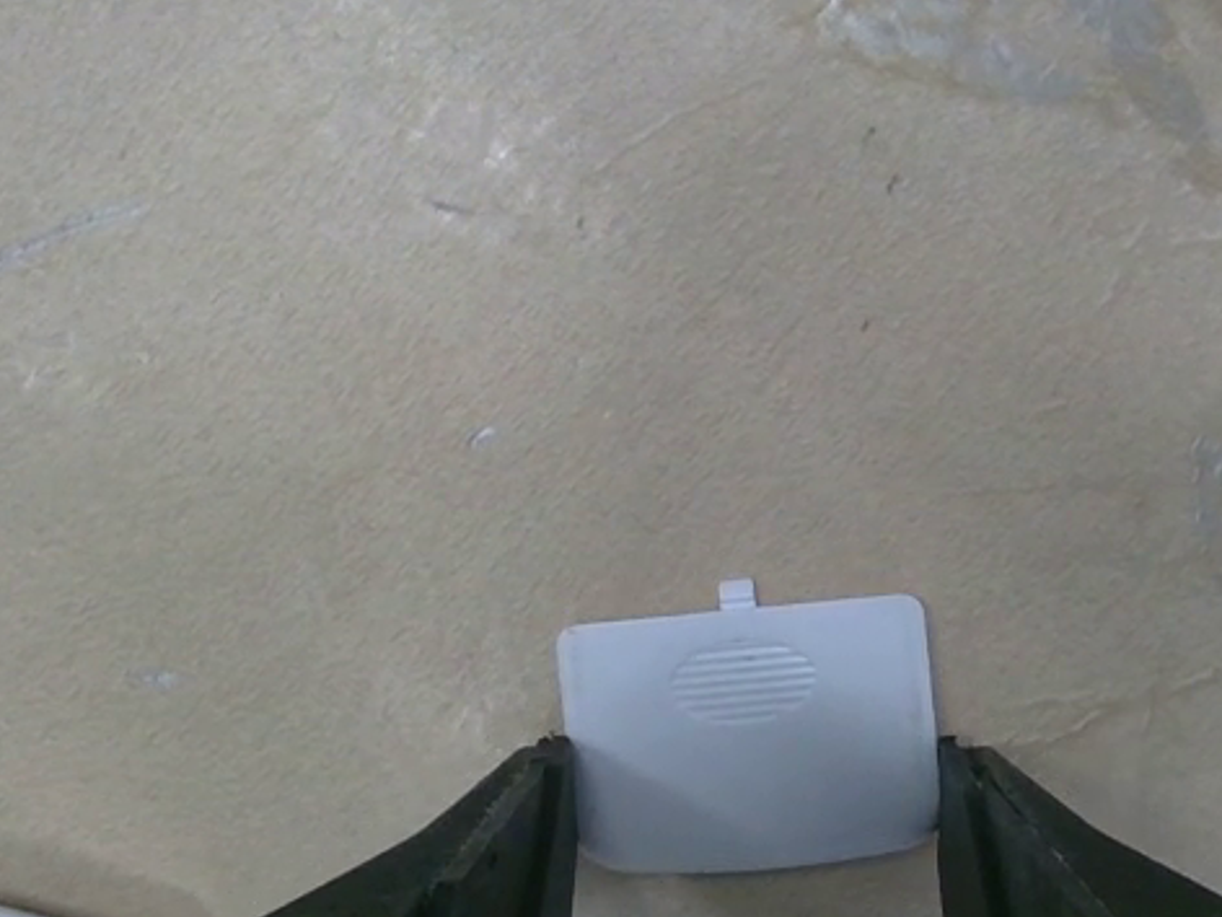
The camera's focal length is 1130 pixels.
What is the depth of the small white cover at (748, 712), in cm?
15.2
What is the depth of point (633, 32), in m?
0.140
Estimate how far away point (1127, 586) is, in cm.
15.0
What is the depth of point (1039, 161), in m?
0.141
